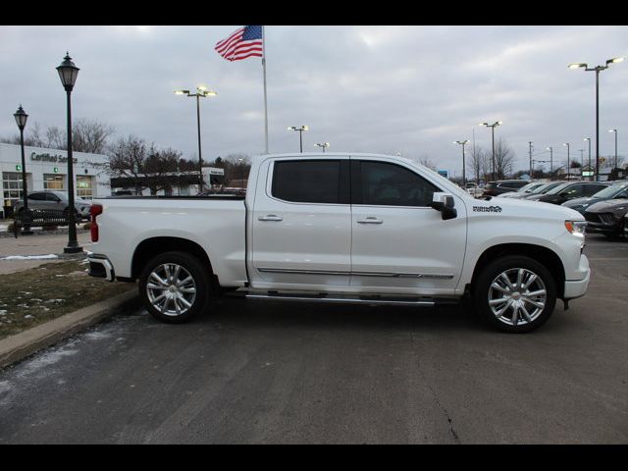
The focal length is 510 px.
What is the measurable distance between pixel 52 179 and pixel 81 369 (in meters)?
48.6

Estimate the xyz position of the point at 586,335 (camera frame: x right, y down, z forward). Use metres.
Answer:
(2.93, 1.07, 5.51)

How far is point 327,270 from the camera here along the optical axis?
563cm

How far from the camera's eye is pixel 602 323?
19.5 feet

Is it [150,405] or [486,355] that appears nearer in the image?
[150,405]

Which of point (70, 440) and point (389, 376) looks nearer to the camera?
point (70, 440)

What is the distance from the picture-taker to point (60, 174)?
159 ft

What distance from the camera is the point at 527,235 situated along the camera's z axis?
5402mm

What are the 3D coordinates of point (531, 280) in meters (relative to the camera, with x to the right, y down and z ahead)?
(2.31, 0.48, 5.45)

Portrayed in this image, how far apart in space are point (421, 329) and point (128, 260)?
3.53m

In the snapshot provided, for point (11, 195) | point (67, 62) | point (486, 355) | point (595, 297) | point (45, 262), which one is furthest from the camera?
point (11, 195)

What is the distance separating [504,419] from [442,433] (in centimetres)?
52

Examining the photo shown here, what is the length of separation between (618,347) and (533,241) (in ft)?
4.27

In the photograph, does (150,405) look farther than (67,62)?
No

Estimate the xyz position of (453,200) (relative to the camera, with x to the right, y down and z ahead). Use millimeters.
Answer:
(1473, -367, 5387)

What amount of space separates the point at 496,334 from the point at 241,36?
1599cm

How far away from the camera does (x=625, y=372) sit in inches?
174

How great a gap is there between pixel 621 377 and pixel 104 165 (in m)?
53.5

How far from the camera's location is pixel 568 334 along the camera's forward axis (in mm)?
5559

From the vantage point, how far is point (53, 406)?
151 inches

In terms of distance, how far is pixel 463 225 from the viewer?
5.49 meters

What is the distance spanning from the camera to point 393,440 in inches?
128

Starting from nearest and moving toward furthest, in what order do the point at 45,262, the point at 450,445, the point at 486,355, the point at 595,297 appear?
1. the point at 450,445
2. the point at 486,355
3. the point at 595,297
4. the point at 45,262
